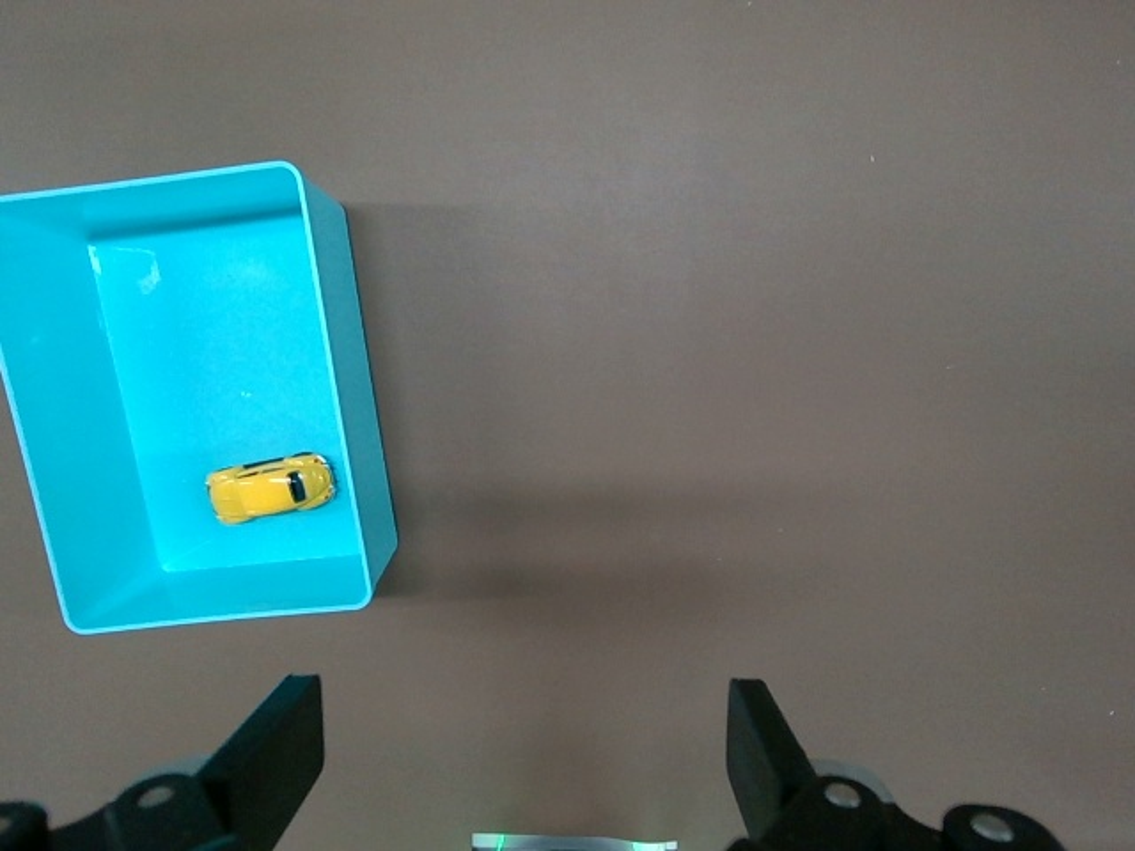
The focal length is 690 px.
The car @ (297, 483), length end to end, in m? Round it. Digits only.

0.10

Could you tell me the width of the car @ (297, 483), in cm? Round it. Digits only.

5

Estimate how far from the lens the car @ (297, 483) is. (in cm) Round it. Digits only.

55

